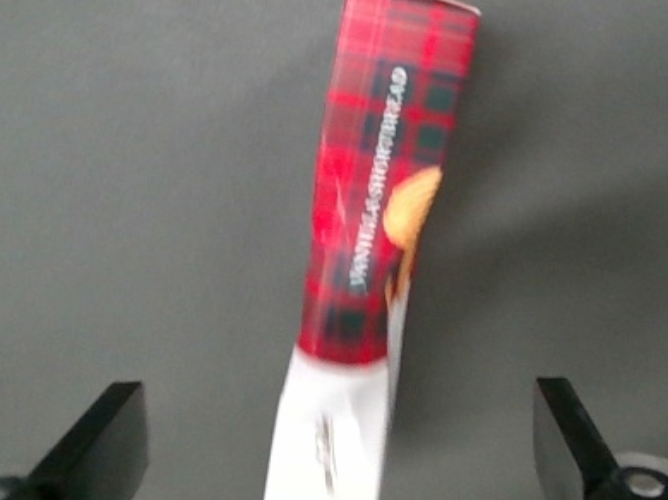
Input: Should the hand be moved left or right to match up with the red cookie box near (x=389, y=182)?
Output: The answer is right.
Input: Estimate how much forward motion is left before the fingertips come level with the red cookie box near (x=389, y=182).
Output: I'd say 2.2 in.
